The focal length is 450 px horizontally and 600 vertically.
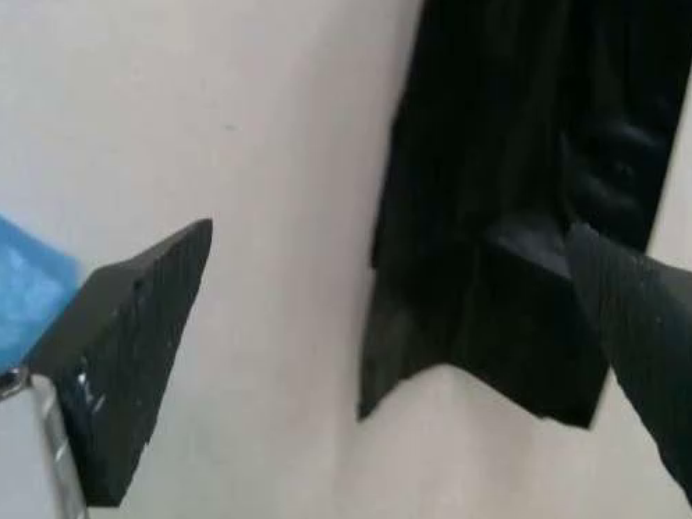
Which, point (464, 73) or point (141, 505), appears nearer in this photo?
point (464, 73)

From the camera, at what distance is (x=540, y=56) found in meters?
0.43

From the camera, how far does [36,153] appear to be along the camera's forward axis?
0.41m

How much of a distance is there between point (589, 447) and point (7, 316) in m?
0.69

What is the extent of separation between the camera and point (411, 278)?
1.479 ft

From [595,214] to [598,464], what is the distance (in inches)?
13.20

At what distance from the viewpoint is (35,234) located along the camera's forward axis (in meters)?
0.43

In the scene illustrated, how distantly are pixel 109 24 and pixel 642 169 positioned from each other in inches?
19.38

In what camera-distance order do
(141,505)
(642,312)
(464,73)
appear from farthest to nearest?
1. (141,505)
2. (464,73)
3. (642,312)

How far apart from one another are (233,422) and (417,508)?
0.26 m

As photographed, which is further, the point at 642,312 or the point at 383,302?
the point at 383,302

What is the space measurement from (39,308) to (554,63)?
0.52m

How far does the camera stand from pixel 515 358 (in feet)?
1.66

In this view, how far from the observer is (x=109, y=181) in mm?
428

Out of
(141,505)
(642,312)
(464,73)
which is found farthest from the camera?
(141,505)

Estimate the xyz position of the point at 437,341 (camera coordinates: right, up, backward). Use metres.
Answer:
(0.107, -0.072, -0.528)

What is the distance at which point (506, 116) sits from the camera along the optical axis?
446 millimetres

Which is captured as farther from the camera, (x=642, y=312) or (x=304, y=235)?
(x=304, y=235)

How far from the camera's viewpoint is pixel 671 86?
15.00 inches

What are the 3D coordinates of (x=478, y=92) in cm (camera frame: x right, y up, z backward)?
(12.5, 11.9, -42.0)

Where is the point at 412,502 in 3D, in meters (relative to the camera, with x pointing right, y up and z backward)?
(0.088, -0.240, -0.599)

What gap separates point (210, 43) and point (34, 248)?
22.2 centimetres

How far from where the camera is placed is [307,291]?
49.5cm
